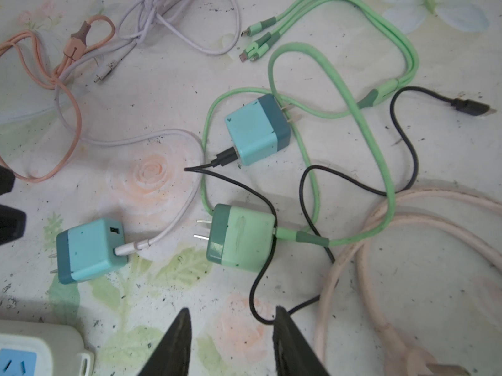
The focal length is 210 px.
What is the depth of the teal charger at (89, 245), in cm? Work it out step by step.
Real span ≈ 4.2 cm
Edges: (85, 224), (95, 277)
Apparent span = sqrt((95 - 85)^2 + (277 - 224)^2) = 54 px
Distance from the camera = focal length * real span / apparent span = 210 * 4.2 / 54 = 16.3 cm
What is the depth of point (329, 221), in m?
0.170
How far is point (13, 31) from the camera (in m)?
0.295
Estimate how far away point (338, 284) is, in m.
0.158
